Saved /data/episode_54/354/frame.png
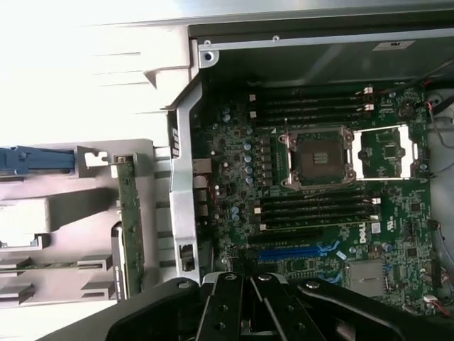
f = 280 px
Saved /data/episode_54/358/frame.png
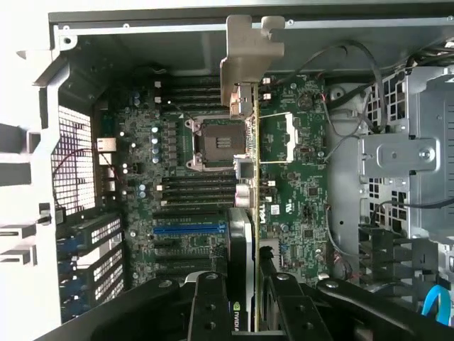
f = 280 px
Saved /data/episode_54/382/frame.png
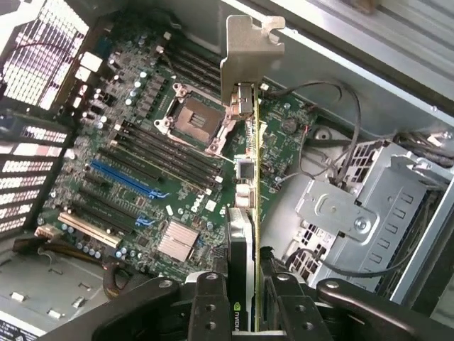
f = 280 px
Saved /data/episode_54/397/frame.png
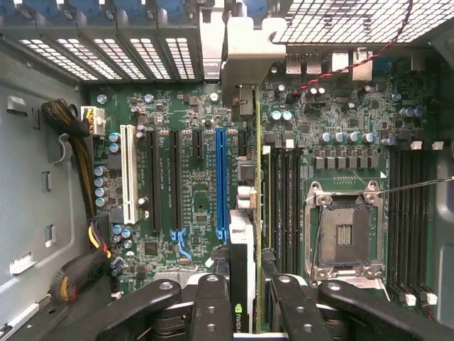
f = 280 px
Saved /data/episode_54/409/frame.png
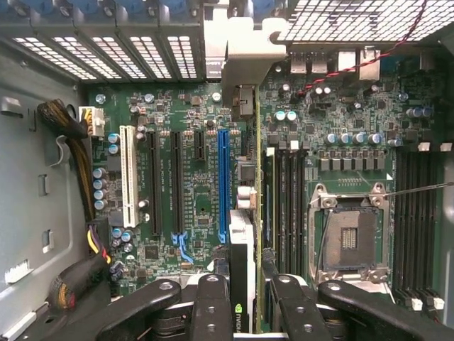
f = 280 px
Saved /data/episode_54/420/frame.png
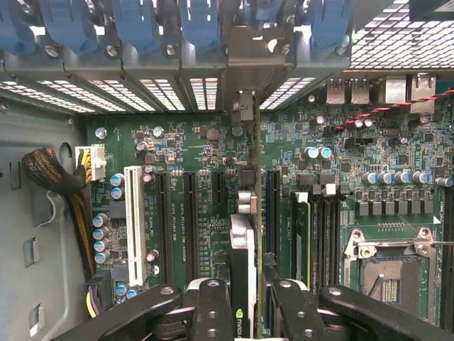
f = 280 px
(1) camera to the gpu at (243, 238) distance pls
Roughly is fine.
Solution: 136 mm
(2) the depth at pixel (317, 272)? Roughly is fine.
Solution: 218 mm
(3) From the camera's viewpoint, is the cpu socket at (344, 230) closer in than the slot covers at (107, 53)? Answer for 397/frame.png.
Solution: No
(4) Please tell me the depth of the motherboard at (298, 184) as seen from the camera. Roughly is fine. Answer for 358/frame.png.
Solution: 389 mm
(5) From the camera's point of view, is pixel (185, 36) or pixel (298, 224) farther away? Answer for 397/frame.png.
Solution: Pixel (298, 224)
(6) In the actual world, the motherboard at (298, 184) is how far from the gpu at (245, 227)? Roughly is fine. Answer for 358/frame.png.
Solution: 269 mm
